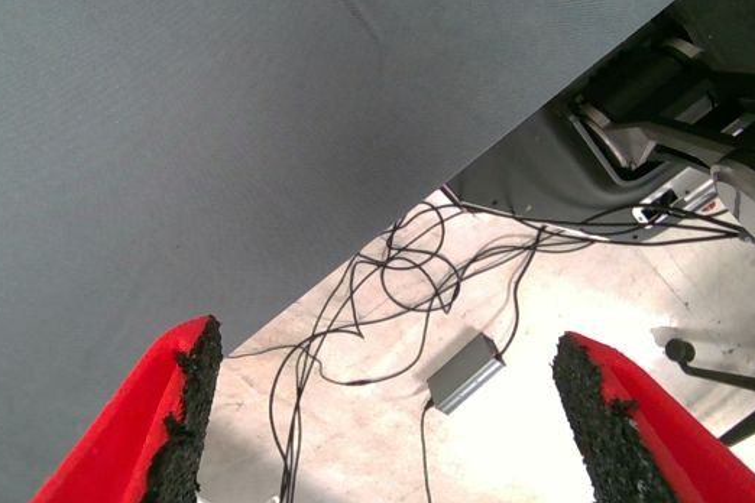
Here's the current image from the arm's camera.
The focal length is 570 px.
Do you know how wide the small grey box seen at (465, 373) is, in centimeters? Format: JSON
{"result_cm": 10.3}
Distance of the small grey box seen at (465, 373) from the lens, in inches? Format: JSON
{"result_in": 56.6}
